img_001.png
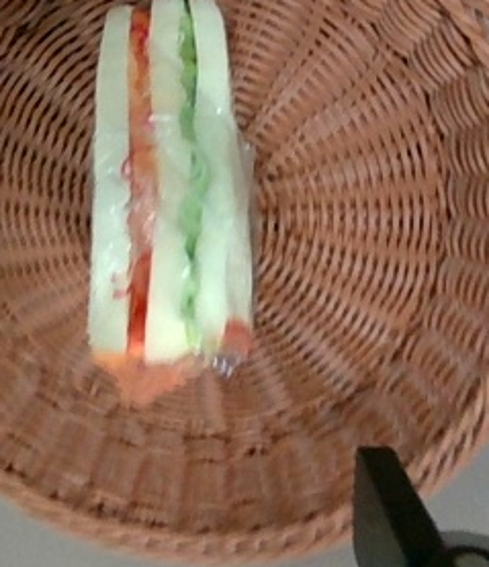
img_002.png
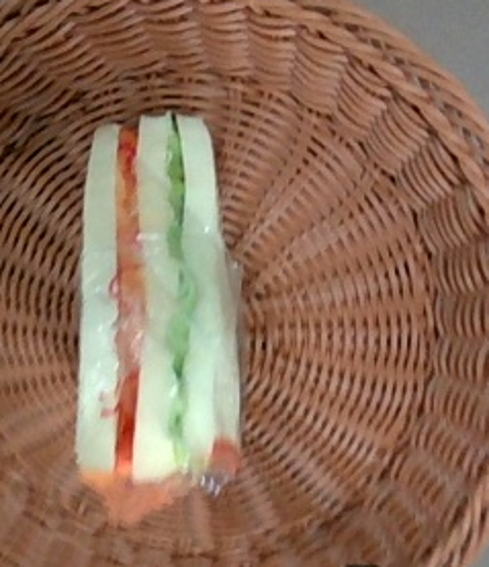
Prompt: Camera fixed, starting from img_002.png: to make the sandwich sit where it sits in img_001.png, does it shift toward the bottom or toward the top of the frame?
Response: toward the top

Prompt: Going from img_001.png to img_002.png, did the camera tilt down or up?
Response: up

